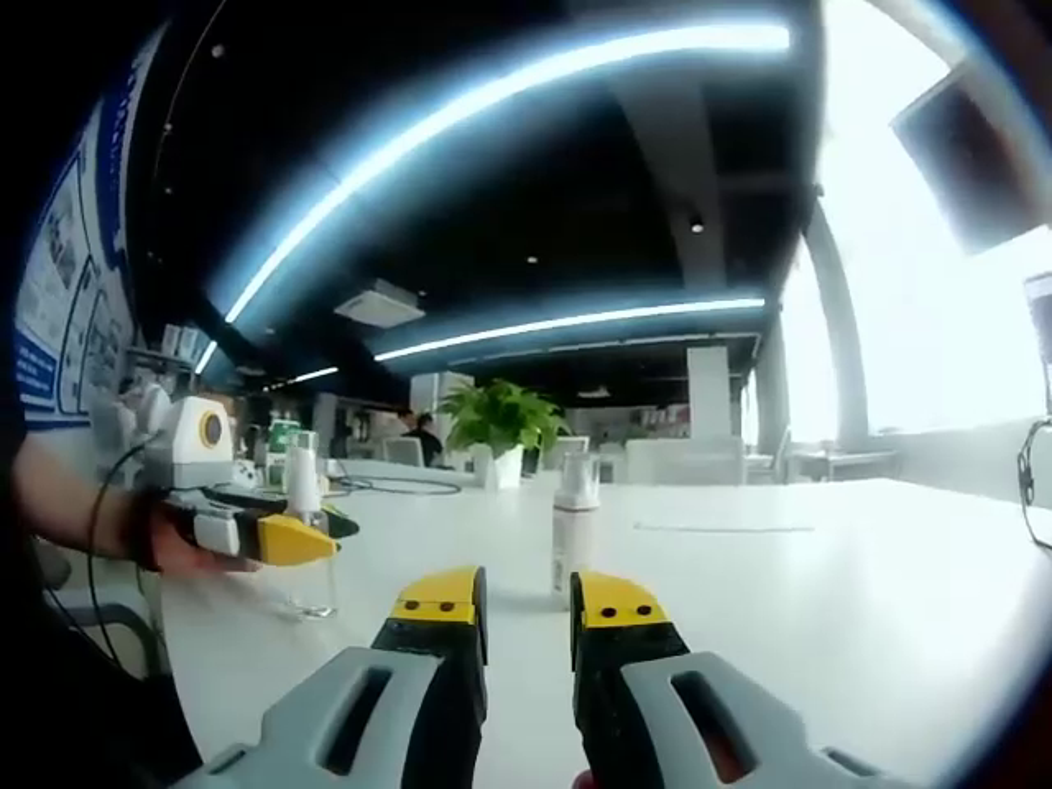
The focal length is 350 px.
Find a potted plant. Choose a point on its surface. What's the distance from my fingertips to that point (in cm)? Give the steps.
Where the fingertips would meet: at (569, 548), depth ≈ 12.8 cm
Potted plant: at (502, 419), depth ≈ 93.6 cm
Forward = object depth - fingertip depth = 93.6 - 12.8 = 80.8 cm
Right of the fingertips ≈ -11.5 cm
Down from the fingertips ≈ -1.7 cm
Total distance = sqrt(forward^2 + right^2 + down^2) = sqrt(80.8^2 + (-11.5)^2 + (-1.7)^2) = 81.6 cm
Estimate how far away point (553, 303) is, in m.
3.927
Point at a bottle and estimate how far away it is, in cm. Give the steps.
Location: (576, 513)
Opposite edges: (552, 529), (593, 532)
Apparent span = sqrt((593 - 552)^2 + (532 - 529)^2) = 41 px
Physical span ≈ 3.1 cm
Depth = focal length * physical span / apparent span = 350 * 3.1 / 41 = 26.5 cm
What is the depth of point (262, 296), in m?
3.219
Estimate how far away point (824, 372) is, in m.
2.163
